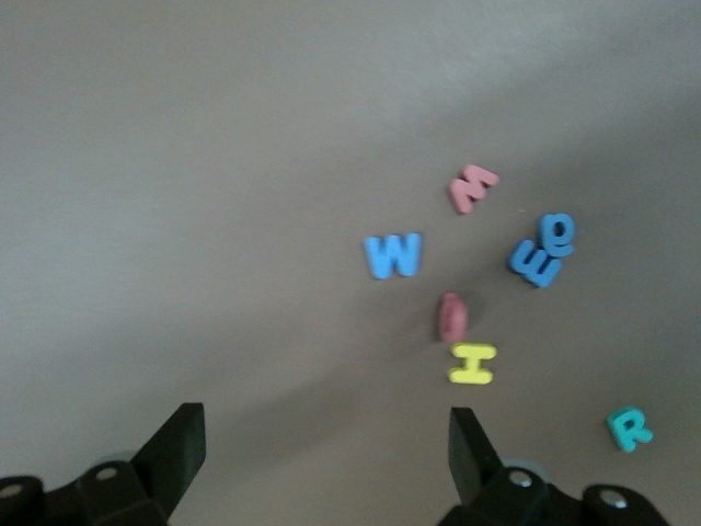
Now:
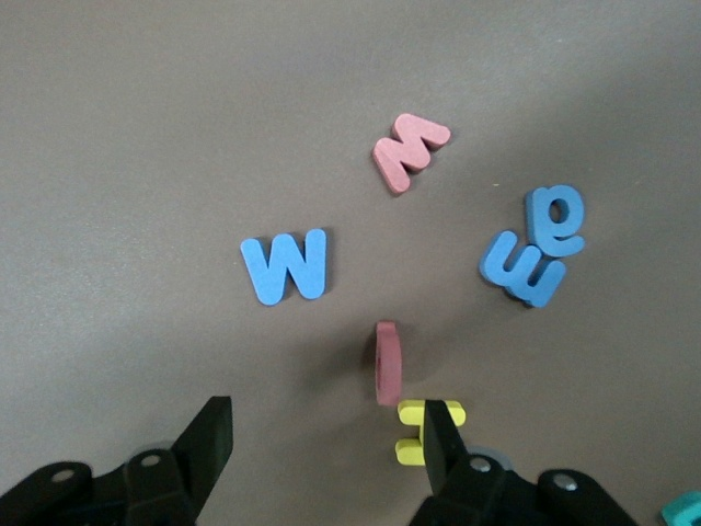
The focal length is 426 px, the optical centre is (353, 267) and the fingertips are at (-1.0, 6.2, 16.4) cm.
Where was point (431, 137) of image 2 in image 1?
[486, 180]
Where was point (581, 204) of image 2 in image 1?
[572, 225]
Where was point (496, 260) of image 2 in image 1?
[519, 257]
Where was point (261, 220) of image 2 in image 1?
[377, 226]
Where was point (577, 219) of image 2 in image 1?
[570, 234]
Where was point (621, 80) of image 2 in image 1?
[602, 150]
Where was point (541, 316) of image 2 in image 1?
[544, 292]
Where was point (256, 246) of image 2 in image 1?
[374, 241]
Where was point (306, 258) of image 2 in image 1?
[404, 250]
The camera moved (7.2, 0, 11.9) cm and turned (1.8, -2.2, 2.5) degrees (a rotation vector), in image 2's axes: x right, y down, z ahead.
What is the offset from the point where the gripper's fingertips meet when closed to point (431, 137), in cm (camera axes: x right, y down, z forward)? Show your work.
In image 1: (486, 180)
Lens distortion: small
With the camera's turn undone = (486, 180) rotated by (-1.8, 2.2, -2.5) degrees = (500, 187)
Disparity in x = 500 − 431 = 69 px
Pixels from centre = 500 − 353 = 147 px
Depth = (focal length × move right − pixels from centre × move ahead) / disparity = (426 × 7.2 − 147 × 11.9) / 69 = (3067.2 − 1749.3) / 69 = 1317.9 / 69 = 19.1 cm
Right of the camera = (x − centre x) × depth / focal length = (431 − 353) × 19.1 / 426 = 3.5 cm
Down from the camera = (y − centre y) × depth / focal length = (137 − 267) × 19.1 / 426 = -5.8 cm
Offset = (right, down, depth) − fingertips = (3.5, -5.8, 19.1) − (-1.0, 6.2, 16.4) = (4.5, -12.0, 2.7) cm
Between the fingers? no
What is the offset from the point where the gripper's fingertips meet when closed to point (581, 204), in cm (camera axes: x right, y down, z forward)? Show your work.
In image 1: (572, 225)
Lens distortion: small
With the camera's turn undone = (572, 225) rotated by (-1.8, 2.2, -2.5) degrees = (591, 228)
Disparity in y = 228 − 204 = 24 px
Pixels from centre = 228 − 267 = -39 px
Depth = (focal length × move down − pixels from centre × move ahead) / disparity = (426 × 0 − (-39) × 11.9) / 24 = (0 − (-464.1)) / 24 = 464.1 / 24 = 19.3 cm
Right of the camera = (x − centre x) × depth / focal length = (581 − 353) × 19.3 / 426 = 10.3 cm
Down from the camera = (y − centre y) × depth / focal length = (204 − 267) × 19.3 / 426 = -2.9 cm
Offset = (right, down, depth) − fingertips = (10.3, -2.9, 19.3) − (-1.0, 6.2, 16.4) = (11.3, -9.1, 2.9) cm
Between the fingers? no
